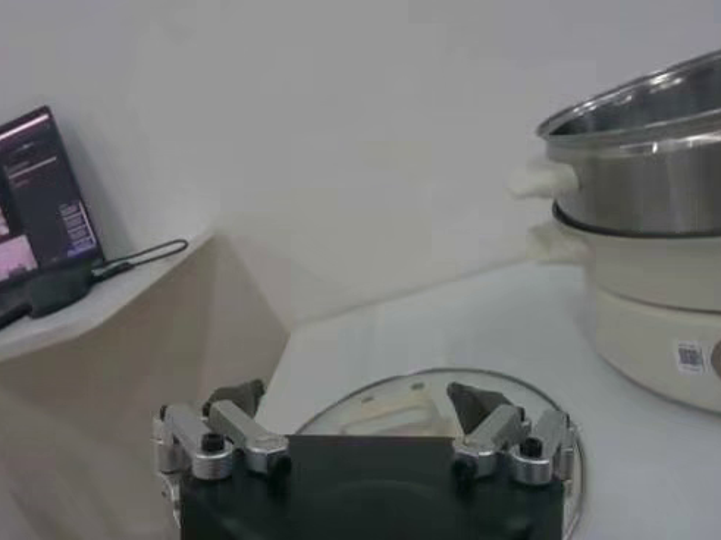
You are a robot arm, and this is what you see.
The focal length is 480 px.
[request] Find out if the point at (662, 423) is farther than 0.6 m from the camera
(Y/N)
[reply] N
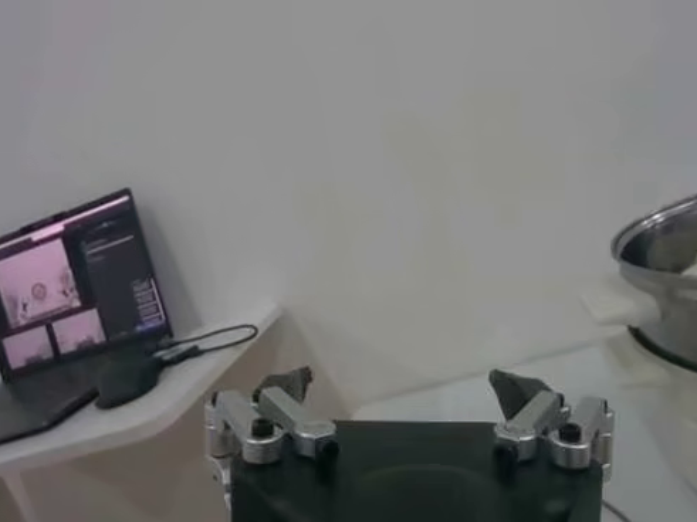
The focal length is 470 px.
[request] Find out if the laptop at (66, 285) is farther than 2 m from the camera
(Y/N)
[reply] N
